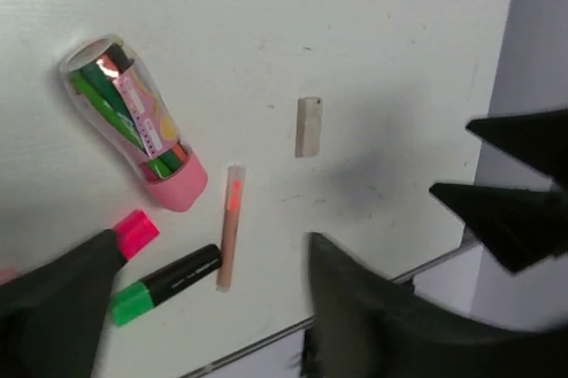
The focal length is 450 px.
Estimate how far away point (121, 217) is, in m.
0.343
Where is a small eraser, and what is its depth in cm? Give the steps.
Pixel: (308, 106)
Edges: (307, 156), (310, 97)
Size in pixels = √((310 - 307)² + (156 - 97)²) = 59 px
Actual size ≈ 5.4 cm
Distance from the camera = focal length · actual size / size in pixels = 450 · 5.4 / 59 = 41.2 cm
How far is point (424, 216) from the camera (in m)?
0.598
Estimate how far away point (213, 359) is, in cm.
44.8
